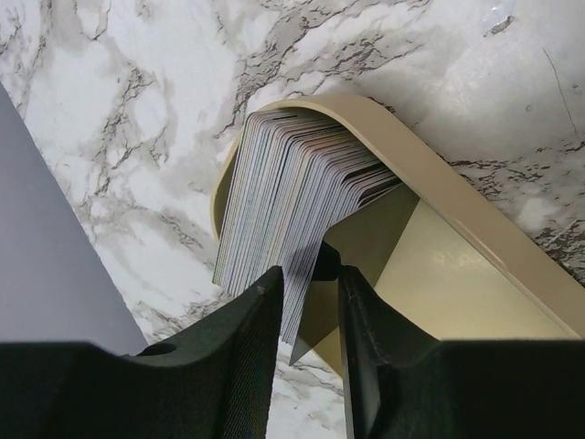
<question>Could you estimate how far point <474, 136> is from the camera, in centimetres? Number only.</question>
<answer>15.2</answer>
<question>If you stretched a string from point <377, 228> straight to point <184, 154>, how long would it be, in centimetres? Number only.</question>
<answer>14.6</answer>
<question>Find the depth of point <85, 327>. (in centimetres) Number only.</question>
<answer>39.0</answer>
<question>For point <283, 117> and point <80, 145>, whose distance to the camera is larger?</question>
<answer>point <80, 145></answer>
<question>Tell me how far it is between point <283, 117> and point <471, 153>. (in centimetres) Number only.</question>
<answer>7.7</answer>
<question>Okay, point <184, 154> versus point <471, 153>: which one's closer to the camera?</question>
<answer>point <471, 153></answer>
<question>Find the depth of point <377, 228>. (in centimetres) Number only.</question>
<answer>15.9</answer>
